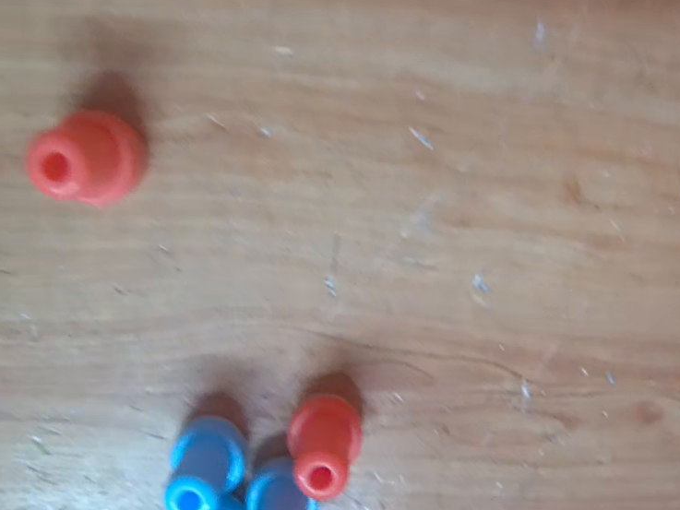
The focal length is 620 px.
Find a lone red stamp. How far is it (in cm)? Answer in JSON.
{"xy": [88, 157], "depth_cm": 16.8}
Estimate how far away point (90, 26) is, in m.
0.193
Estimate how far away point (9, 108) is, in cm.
19.8
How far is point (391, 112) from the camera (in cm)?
20.0
